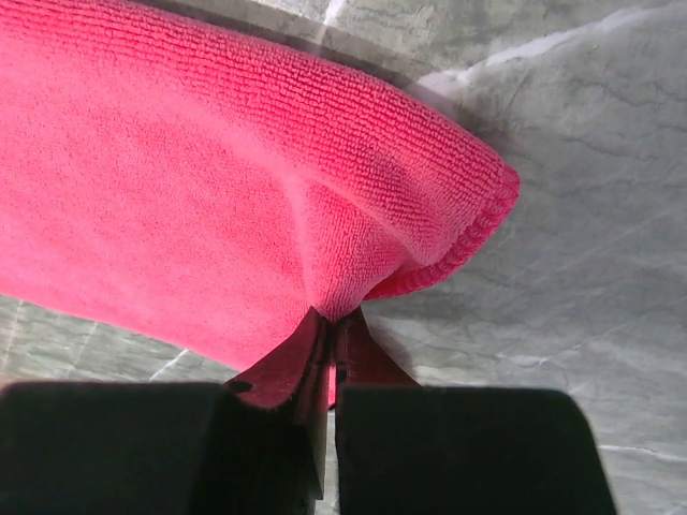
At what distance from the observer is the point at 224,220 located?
0.407 feet

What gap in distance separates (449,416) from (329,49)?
8.1 cm

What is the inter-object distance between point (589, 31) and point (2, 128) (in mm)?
140

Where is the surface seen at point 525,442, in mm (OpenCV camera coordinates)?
(13, 14, 31)

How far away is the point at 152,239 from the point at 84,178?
0.087 feet

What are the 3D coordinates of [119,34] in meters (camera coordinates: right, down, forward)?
(-0.048, -0.045, 0.085)

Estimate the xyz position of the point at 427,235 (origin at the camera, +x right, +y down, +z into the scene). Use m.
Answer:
(0.019, -0.005, 0.105)

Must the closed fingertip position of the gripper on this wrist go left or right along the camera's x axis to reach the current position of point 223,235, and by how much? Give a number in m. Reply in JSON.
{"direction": "left", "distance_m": 0.034}

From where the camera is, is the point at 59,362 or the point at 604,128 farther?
the point at 59,362

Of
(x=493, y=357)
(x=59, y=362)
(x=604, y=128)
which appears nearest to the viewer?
(x=604, y=128)

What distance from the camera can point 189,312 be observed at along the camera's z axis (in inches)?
6.58

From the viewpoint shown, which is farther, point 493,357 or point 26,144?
point 493,357

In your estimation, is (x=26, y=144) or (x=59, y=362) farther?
(x=59, y=362)

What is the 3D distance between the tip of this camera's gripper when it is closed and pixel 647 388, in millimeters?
115

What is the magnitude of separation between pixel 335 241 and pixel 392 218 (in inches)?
0.71

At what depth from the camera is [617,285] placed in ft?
0.389

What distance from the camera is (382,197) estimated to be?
9.6 cm

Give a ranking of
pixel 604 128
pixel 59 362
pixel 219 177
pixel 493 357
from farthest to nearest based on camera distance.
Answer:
pixel 59 362 → pixel 493 357 → pixel 219 177 → pixel 604 128

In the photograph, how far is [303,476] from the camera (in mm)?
63

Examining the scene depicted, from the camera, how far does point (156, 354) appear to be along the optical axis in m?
0.211

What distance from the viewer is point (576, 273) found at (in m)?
0.118

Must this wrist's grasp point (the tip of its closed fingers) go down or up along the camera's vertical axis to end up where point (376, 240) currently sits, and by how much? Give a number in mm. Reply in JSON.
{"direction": "up", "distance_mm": 22}

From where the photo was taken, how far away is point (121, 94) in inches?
3.76

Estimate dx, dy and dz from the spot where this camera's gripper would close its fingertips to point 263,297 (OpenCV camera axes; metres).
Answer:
(-0.026, -0.003, 0.001)

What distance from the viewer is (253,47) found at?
0.086 m

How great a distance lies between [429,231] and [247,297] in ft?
0.255
